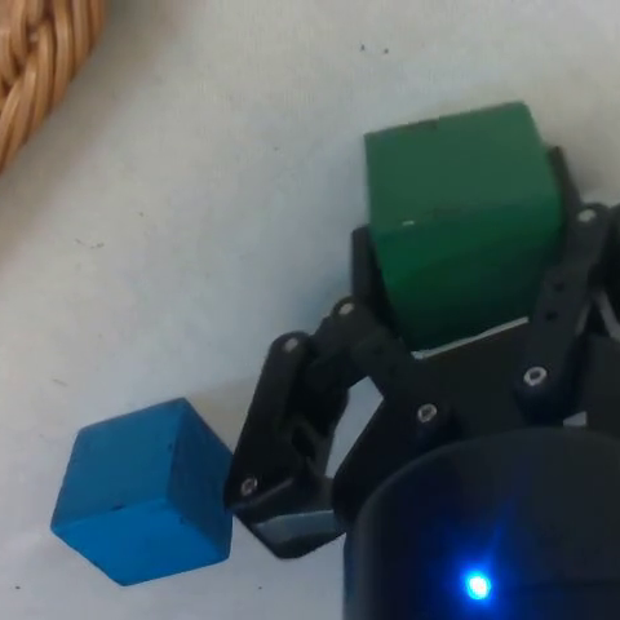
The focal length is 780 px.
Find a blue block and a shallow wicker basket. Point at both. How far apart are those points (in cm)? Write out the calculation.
Blue block: at (140, 509), depth ≈ 29.0 cm
Shallow wicker basket: at (13, 52), depth ≈ 15.3 cm
Gap in the image plane ≈ 12.1 cm
Depth gap = 29.0 - 15.3 = 13.7 cm
Total distance = √(gap in the image plane² + depth gap²) = √(12.1² + 13.7²) = 18.3 cm
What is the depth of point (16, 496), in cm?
36.4
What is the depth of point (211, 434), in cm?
33.6
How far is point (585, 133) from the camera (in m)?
0.246
